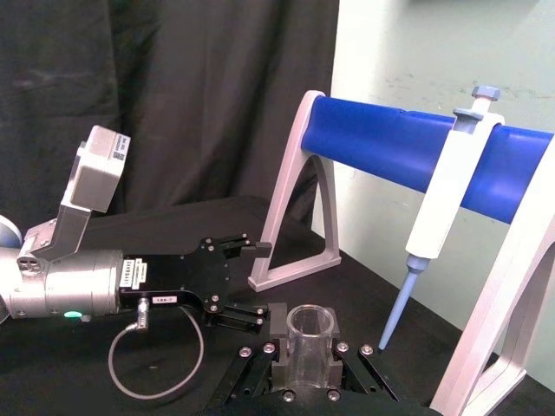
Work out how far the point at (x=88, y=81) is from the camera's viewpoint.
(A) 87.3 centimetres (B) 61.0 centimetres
(B)
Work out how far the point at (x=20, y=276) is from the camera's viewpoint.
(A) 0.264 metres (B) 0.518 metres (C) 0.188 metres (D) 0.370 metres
(A)
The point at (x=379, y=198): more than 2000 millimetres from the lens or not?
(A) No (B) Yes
(A)
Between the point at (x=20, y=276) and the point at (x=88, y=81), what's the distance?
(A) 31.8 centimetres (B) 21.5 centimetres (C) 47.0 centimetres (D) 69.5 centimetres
(C)
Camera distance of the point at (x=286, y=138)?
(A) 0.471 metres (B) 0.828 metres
(B)
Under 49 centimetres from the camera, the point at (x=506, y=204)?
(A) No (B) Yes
(B)
